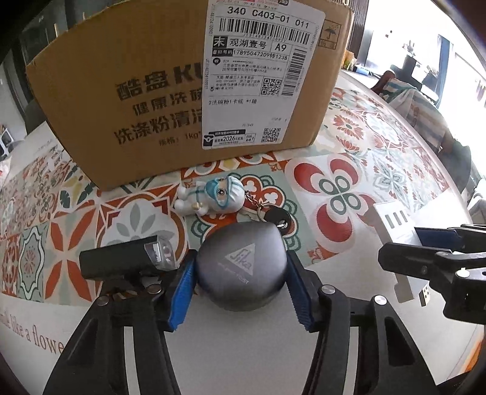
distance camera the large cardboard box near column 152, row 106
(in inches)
4.0 in
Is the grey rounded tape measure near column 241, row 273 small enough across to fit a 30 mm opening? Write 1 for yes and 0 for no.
0
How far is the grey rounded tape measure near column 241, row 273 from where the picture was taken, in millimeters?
94 mm
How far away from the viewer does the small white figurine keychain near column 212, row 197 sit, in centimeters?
12.6 cm
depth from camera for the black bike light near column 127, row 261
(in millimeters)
96 mm
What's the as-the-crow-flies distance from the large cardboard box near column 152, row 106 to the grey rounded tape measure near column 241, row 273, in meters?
0.118 m
